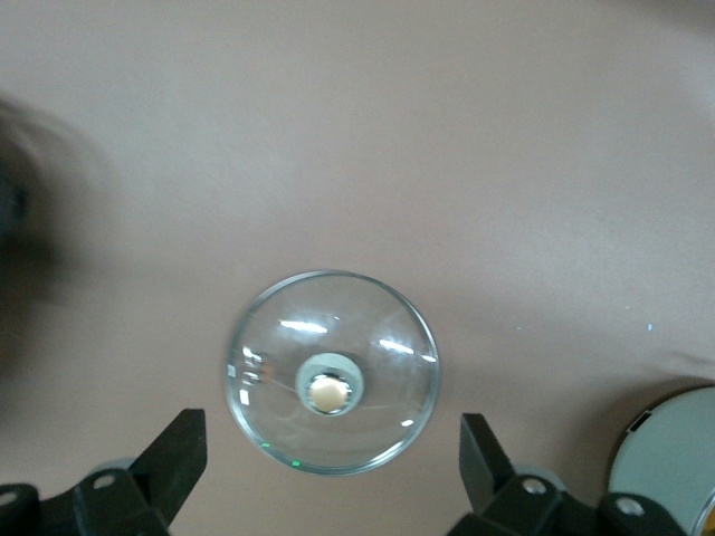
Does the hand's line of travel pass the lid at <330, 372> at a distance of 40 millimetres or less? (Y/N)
N
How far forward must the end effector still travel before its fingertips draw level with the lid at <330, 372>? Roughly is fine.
About 29 centimetres.
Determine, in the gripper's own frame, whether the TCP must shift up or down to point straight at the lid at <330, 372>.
Down.
